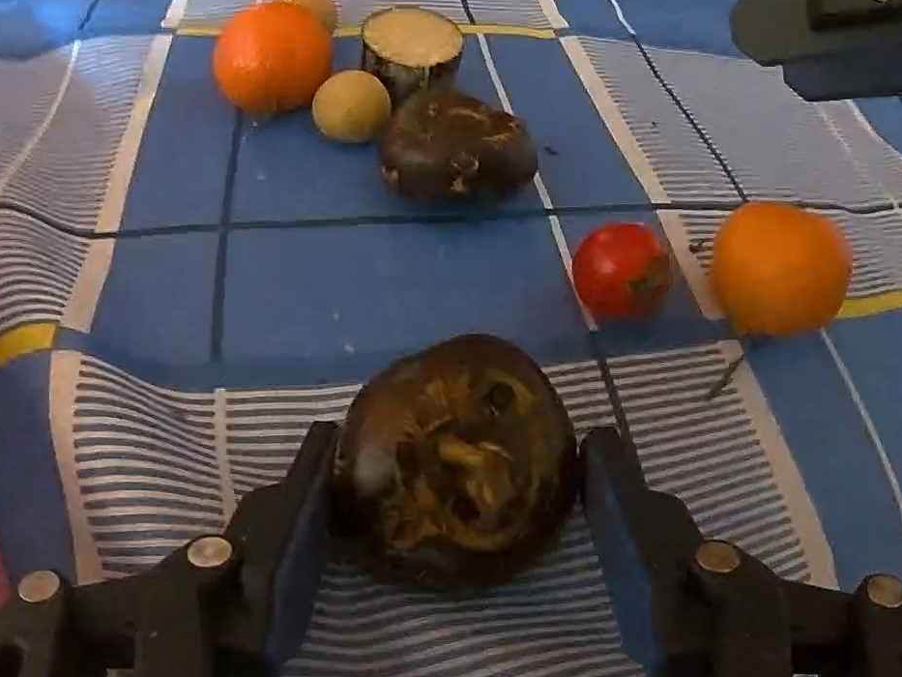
[request] Would pushing the dark brown rough fruit at (457, 455) to the right, as seen from the camera, move it toward the red tomato at (619, 262)?
[reply] Yes.
[request] Would a gripper moving from the orange at (780, 258) to the red tomato at (619, 262) need to go rightward in the frame?
[reply] No.
[request] After a horizontal mirror of the image, is the dark brown rough fruit at (457, 455) found to the left or right of the orange at (780, 258)?
[reply] Right.
[request] With a gradient filter shading the lower part of the frame, which of the dark brown rough fruit at (457, 455) or the orange at (780, 258) receives heavier shading?
[reply] The dark brown rough fruit.
[request] If the left arm grips the red tomato at (619, 262) across its width and the right arm grips the dark brown rough fruit at (457, 455) the same way, which arm's gripper is open wider, left arm or right arm?
[reply] Right arm.
[request] For a product photo, which of the dark brown rough fruit at (457, 455) or the red tomato at (619, 262) would fit in the smaller light tent?
[reply] The red tomato.
